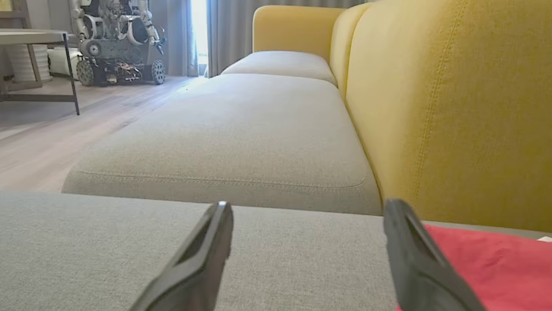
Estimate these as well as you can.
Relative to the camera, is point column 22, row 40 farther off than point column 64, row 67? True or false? false
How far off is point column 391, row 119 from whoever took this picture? 65.8 cm
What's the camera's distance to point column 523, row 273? 24.0 cm
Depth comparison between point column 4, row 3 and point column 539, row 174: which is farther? point column 4, row 3
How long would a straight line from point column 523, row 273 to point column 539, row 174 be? 35.3 cm
